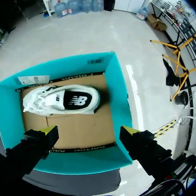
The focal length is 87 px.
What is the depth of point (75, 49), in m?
1.192
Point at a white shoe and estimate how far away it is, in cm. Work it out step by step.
Pixel: (62, 100)
Edges: (60, 86), (62, 114)
Apparent size = sqrt((62 - 60)^2 + (114 - 86)^2) = 28 px
Real size ≈ 7.4 cm
Distance from the camera = focal length * real size / apparent size = 87 * 7.4 / 28 = 23.0 cm
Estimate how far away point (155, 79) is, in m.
1.141
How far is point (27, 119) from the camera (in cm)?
30.1
